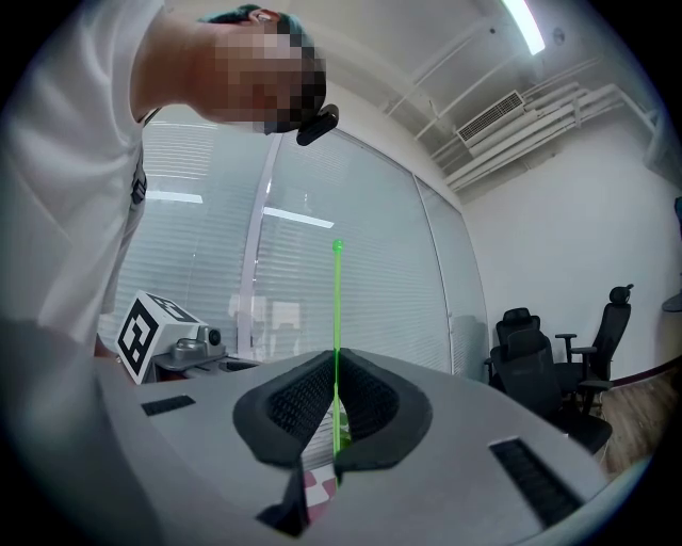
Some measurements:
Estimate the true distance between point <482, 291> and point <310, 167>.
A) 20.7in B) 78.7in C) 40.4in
B
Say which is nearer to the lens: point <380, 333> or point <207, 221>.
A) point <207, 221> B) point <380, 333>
A
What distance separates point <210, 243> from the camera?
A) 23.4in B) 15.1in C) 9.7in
B
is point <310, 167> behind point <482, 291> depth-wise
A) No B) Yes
A
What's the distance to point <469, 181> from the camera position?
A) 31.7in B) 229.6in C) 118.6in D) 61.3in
D
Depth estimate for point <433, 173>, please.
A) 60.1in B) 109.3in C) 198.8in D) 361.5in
A
